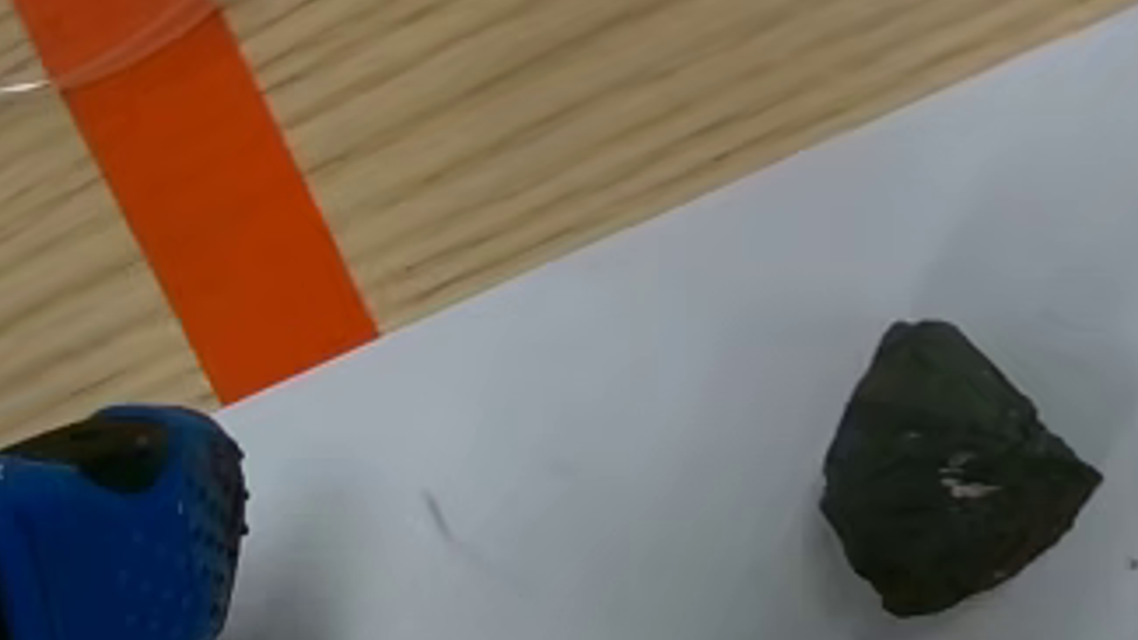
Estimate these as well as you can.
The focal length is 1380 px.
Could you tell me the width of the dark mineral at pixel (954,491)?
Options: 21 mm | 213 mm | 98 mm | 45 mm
21 mm
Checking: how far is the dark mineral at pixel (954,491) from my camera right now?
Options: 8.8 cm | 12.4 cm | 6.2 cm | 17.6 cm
12.4 cm
